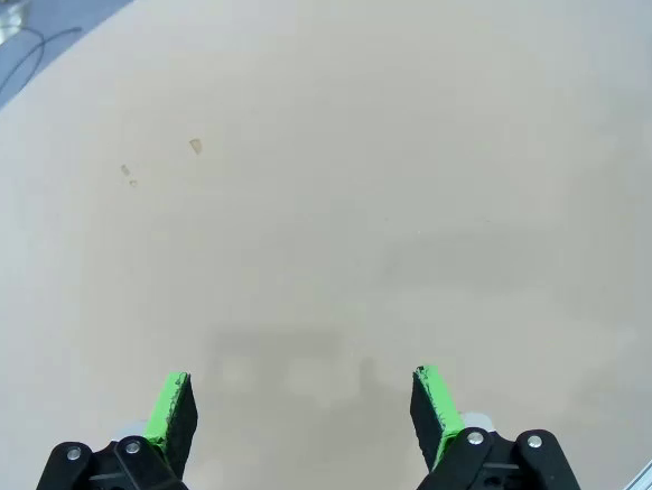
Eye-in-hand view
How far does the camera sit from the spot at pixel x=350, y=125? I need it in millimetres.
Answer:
The camera is 267 mm from the spot at pixel x=350, y=125.
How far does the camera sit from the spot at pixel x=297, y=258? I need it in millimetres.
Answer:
The camera is 254 mm from the spot at pixel x=297, y=258.
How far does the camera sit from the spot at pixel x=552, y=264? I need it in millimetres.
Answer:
The camera is 245 mm from the spot at pixel x=552, y=264.
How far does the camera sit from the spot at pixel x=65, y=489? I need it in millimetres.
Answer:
The camera is 68 mm from the spot at pixel x=65, y=489.
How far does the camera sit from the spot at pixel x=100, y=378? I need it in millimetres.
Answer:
The camera is 247 mm from the spot at pixel x=100, y=378.
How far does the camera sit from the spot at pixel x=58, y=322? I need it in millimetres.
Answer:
The camera is 256 mm from the spot at pixel x=58, y=322.
